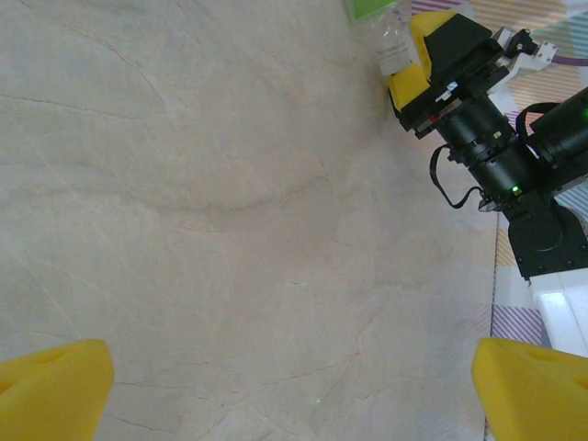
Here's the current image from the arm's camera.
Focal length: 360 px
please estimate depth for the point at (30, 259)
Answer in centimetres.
About 17.6 centimetres from the camera.
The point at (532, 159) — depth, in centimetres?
It's 33.5 centimetres away.
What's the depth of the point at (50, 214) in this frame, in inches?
Looks like 7.2 inches.
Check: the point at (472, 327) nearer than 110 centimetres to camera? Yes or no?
yes
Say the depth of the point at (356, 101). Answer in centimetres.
That's 39.3 centimetres.
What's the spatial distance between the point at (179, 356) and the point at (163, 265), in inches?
It's about 2.4 inches.
